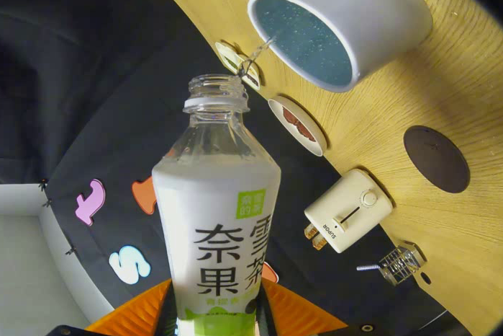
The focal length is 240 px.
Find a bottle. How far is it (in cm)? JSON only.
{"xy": [215, 174], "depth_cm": 8.3}
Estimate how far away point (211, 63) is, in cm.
83.4
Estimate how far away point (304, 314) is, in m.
0.091
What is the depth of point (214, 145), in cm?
9.1
